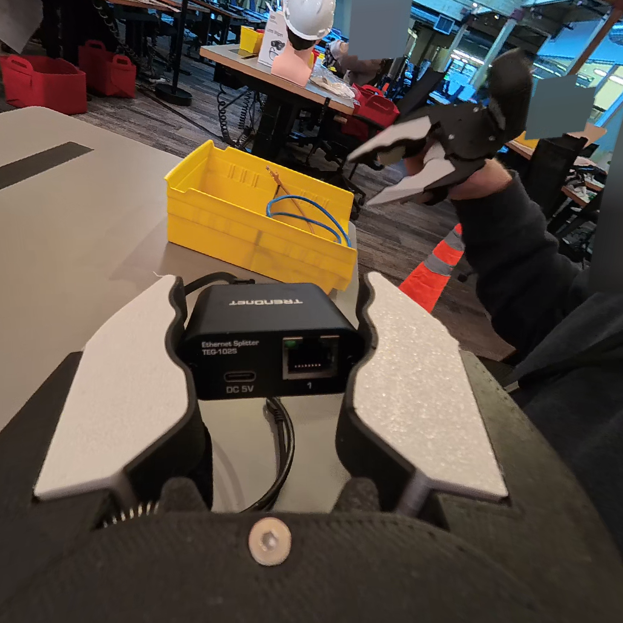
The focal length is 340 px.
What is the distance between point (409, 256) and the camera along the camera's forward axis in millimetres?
2603

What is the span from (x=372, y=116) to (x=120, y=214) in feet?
7.258

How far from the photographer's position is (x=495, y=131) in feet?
1.333

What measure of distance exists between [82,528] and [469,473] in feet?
0.215

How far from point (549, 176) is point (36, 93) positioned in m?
3.366

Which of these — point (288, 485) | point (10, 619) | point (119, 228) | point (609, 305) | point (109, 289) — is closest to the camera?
point (10, 619)

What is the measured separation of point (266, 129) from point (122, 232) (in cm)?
150.0

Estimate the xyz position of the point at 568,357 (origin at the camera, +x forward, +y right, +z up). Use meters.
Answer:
(0.326, 0.218, -0.038)

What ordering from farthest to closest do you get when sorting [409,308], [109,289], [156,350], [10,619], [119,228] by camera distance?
[119,228], [109,289], [409,308], [156,350], [10,619]

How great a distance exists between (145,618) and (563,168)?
293.4cm

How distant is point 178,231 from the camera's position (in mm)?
486

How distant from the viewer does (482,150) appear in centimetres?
40.4

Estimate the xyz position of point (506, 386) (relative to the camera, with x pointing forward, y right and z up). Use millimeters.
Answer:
(352, 182, -70)

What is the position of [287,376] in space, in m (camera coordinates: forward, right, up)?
(0.101, -0.008, -0.019)

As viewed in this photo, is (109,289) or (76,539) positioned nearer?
(76,539)

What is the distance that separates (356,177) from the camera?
11.624 ft

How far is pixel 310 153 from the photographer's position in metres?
3.231

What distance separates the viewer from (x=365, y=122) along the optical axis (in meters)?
2.206

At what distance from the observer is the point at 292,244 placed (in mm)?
484

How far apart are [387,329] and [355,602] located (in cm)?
6.4

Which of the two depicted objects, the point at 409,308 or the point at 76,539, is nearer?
the point at 76,539

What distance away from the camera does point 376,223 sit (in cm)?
285.1
